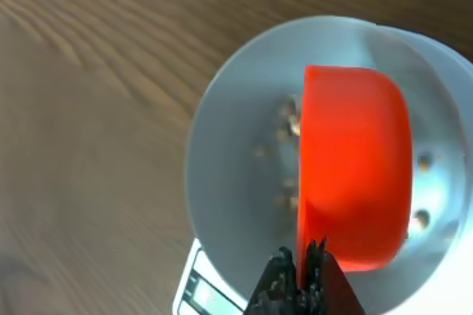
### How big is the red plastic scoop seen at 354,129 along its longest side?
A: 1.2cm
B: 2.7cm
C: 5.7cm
C

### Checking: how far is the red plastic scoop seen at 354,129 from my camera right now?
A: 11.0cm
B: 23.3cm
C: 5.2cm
A

